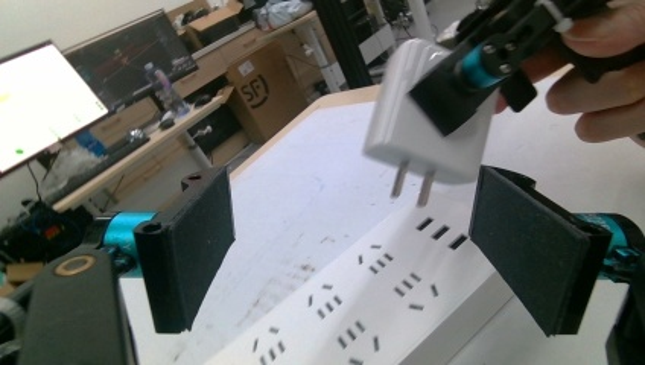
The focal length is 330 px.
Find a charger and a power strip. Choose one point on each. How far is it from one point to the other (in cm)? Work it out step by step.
Charger: pixel (406, 142), depth ≈ 12.9 cm
Power strip: pixel (397, 303), depth ≈ 18.2 cm
Gap in the image plane ≈ 8.3 cm
Depth gap = 18.2 - 12.9 = 5.3 cm
Distance = √(gap in the image plane² + depth gap²) = √(8.3² + 5.3²) = 9.8 cm
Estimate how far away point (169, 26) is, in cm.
162.6
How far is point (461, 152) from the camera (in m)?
0.132
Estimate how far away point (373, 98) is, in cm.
57.4
